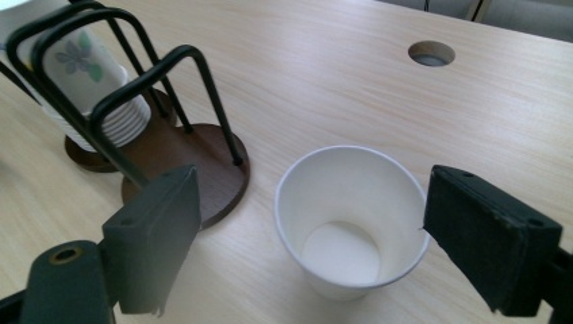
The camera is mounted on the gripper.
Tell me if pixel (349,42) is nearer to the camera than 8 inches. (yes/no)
no
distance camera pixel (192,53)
about 5.8 inches
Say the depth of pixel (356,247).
about 8.0 inches
